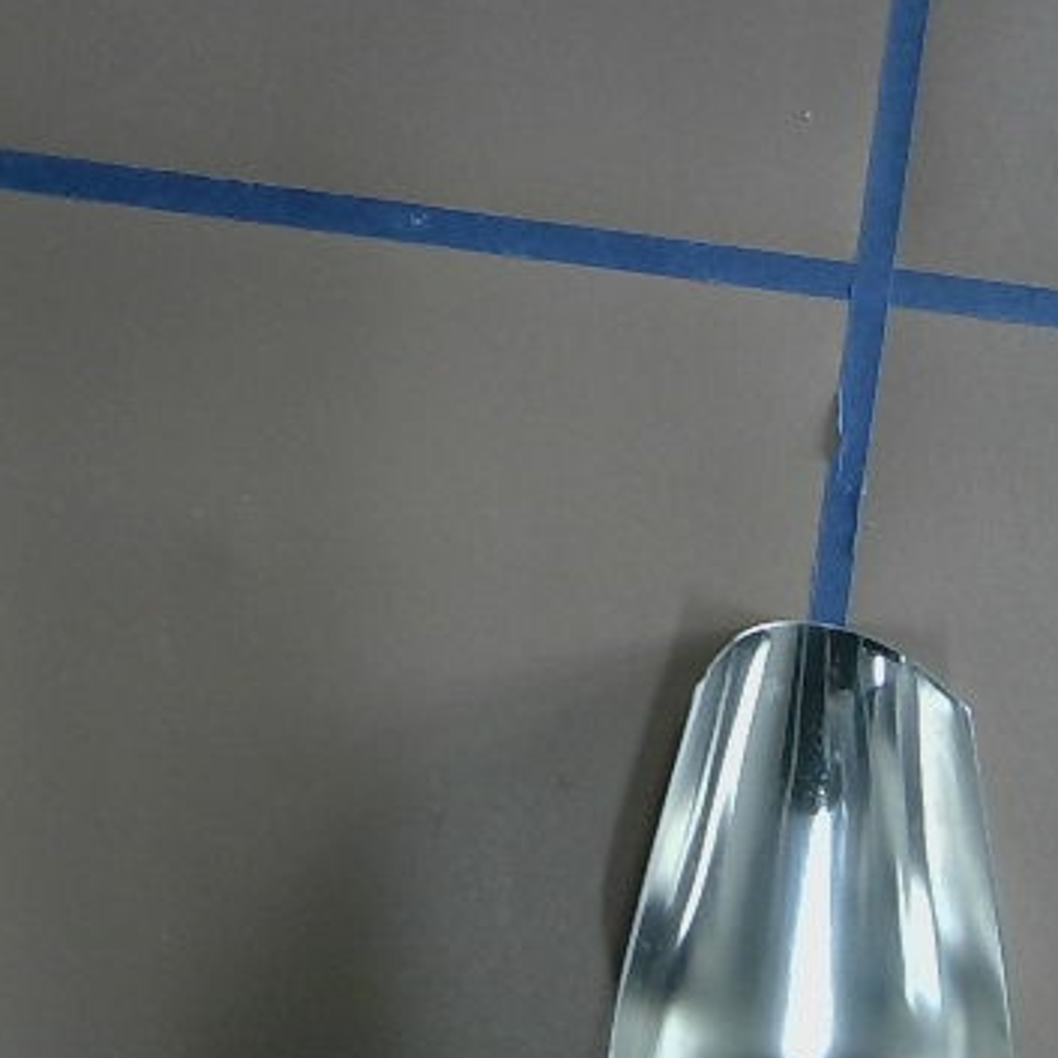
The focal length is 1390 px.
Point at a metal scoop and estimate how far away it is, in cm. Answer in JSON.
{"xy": [816, 930], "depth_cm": 33.7}
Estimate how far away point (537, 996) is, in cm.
35.9
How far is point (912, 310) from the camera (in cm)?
36.3
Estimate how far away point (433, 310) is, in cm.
35.4
